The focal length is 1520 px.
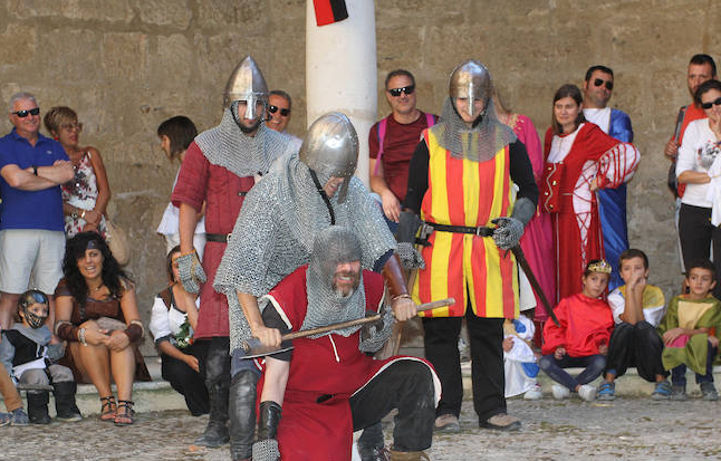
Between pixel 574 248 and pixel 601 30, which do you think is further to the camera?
pixel 601 30

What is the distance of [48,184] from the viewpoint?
8.34 metres

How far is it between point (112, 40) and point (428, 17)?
2278 millimetres

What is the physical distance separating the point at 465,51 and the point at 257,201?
597 centimetres

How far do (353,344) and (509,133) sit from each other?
76.6 inches

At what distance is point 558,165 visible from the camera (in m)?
8.73

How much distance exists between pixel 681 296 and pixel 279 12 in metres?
4.32

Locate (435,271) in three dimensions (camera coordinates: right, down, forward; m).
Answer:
(0.33, 0.18, 6.70)

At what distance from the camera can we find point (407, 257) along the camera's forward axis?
245 inches

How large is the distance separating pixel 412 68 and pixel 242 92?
4974 mm

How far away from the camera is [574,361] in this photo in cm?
809

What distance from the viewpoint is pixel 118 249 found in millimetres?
8895

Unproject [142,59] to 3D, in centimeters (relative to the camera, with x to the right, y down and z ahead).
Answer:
(-155, -121, 1079)

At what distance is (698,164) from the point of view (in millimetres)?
8603

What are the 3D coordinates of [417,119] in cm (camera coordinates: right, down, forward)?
(30, -59, 806)

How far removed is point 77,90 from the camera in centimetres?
1053

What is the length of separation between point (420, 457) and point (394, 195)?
2462 millimetres

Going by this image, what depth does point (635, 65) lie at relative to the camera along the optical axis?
1066 cm

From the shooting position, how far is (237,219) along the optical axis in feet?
19.2

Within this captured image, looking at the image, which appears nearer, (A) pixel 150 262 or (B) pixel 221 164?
(B) pixel 221 164

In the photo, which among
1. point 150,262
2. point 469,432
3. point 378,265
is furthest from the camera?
point 150,262

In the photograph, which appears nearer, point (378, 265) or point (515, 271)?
point (378, 265)

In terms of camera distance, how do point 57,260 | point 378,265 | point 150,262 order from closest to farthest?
point 378,265 → point 57,260 → point 150,262
